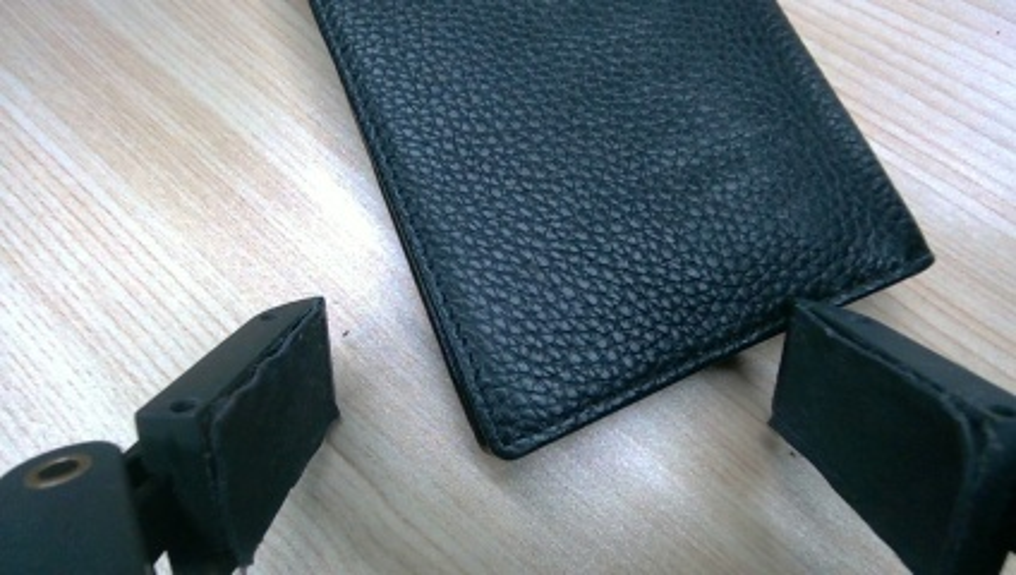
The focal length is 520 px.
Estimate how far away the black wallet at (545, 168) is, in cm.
9.8
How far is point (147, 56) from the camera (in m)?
0.129
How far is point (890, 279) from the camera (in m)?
0.086
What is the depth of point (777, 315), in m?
0.085
